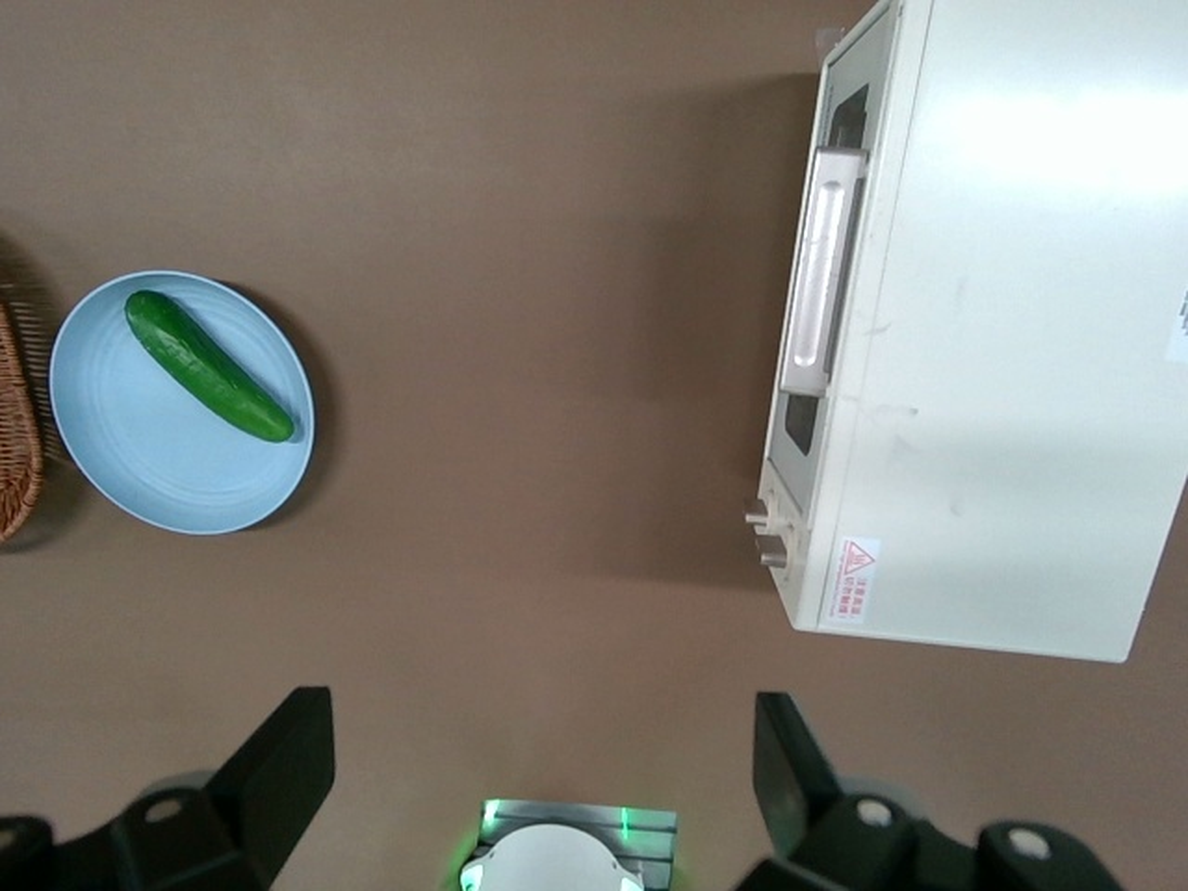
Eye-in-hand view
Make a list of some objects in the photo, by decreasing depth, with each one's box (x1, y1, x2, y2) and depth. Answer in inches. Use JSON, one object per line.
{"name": "light blue plate", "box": [50, 271, 314, 535], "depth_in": 24.6}
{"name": "brown wicker basket", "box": [0, 303, 45, 542], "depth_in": 24.3}
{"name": "green cucumber", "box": [124, 290, 295, 442], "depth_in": 22.4}
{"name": "white toaster oven", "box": [748, 0, 1188, 661], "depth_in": 15.5}

